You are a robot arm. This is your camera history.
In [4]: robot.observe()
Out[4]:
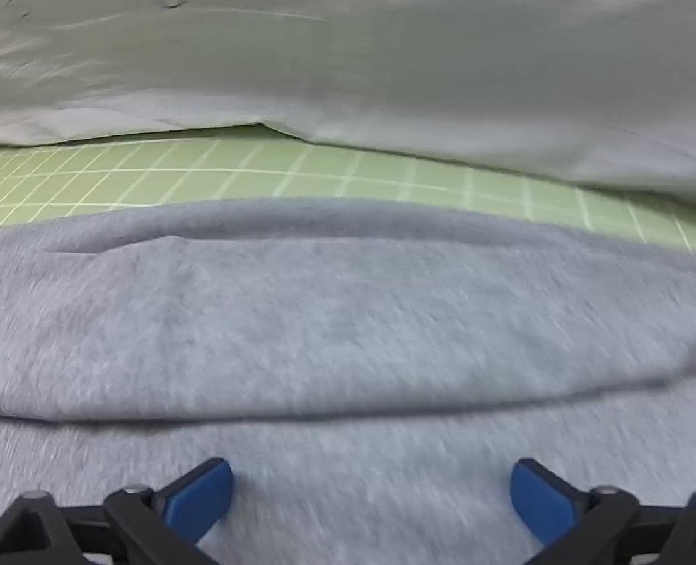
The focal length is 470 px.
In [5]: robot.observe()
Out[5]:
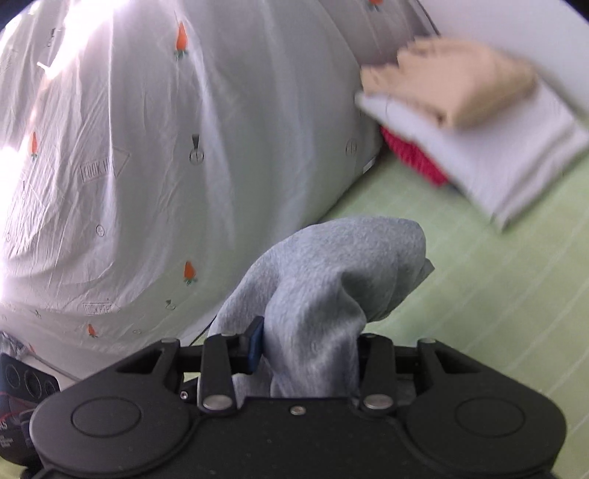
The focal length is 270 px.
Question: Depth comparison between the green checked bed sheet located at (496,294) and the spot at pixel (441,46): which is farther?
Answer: The spot at pixel (441,46)

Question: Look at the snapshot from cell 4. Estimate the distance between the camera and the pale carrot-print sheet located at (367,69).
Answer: 28.8cm

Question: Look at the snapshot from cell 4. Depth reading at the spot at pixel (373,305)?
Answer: 19.3cm

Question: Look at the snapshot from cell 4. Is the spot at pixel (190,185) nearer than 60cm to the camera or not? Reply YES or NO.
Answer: YES

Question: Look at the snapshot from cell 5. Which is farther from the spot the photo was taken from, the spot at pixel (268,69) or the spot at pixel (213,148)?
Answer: The spot at pixel (213,148)

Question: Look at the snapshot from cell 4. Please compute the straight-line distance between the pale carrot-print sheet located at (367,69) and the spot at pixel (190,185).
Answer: 13.8cm

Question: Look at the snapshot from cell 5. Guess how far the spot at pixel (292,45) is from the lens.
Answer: 35.9cm

